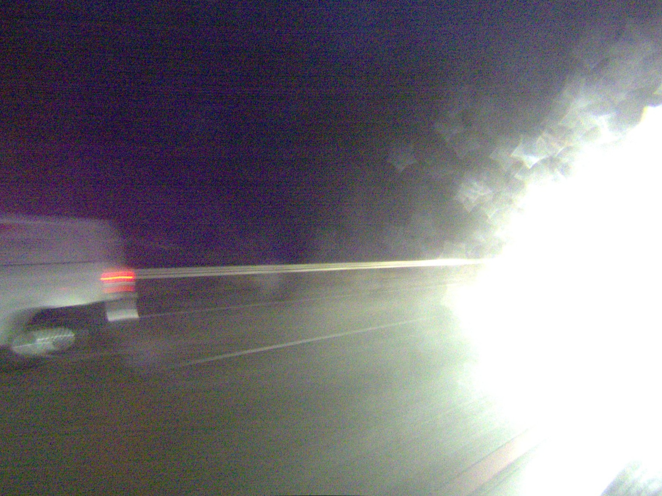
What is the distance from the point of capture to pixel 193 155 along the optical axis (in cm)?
3320

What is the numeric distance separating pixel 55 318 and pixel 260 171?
31.0 meters

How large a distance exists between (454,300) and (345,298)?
2.96 m

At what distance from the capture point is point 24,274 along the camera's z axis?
482 centimetres

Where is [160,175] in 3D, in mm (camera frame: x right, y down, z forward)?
(-10139, -4161, 24167)

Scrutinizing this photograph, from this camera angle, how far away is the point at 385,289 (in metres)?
13.7

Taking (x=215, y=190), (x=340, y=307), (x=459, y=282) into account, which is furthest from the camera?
(x=215, y=190)

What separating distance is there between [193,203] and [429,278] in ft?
47.2

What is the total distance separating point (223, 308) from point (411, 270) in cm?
1489

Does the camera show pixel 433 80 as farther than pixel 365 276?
No

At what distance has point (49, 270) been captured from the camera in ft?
16.4

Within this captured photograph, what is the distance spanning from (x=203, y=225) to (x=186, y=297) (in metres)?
11.9

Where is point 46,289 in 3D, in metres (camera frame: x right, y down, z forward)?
(-3.50, 0.49, 4.97)

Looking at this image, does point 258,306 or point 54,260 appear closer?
point 54,260

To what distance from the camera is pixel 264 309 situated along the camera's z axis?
9.51 m

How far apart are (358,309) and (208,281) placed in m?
8.46

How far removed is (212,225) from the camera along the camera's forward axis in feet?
73.9

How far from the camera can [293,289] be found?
1401cm

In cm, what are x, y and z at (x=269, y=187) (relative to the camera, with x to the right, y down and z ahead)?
(-521, -499, 3500)

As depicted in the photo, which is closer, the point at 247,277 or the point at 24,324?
the point at 24,324

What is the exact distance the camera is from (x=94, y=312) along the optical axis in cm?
532

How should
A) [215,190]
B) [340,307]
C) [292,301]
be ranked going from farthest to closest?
[215,190]
[292,301]
[340,307]

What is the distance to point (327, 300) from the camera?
1086 centimetres
